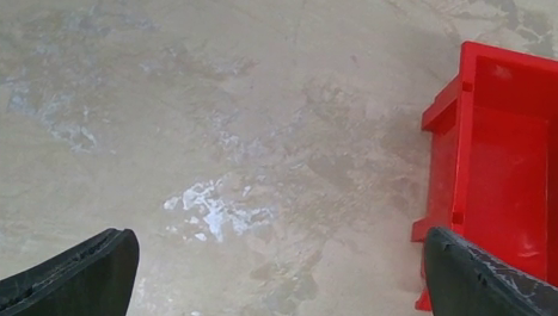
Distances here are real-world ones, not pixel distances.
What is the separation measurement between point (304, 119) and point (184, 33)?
0.118m

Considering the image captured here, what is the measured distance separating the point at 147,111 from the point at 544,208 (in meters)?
0.319

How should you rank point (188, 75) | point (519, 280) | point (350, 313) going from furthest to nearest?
point (188, 75) > point (350, 313) > point (519, 280)

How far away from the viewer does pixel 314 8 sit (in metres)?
0.428

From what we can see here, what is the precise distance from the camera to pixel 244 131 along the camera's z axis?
395mm

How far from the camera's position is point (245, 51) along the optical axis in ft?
1.352

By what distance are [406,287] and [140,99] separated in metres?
0.244

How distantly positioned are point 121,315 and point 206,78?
28.5 cm

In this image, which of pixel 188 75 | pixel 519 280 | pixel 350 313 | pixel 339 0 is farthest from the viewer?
pixel 339 0

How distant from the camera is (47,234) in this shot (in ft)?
1.190

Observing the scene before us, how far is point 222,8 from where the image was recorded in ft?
1.380

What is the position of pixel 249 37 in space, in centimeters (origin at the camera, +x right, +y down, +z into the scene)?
(-2.4, -9.7, 41.6)

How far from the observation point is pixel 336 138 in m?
0.399

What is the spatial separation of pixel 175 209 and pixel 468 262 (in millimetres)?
289

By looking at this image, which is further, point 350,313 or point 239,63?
point 239,63

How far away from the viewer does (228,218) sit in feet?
1.234

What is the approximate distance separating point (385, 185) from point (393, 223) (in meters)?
0.030

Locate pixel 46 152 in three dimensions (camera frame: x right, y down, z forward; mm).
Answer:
(-168, -4, 378)

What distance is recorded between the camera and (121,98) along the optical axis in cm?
39.3

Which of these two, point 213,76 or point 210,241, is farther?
point 213,76

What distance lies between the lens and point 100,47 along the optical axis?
403 mm

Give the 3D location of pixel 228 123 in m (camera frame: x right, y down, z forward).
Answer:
(-0.038, -0.027, 0.395)

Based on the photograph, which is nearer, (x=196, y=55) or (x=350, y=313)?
(x=350, y=313)
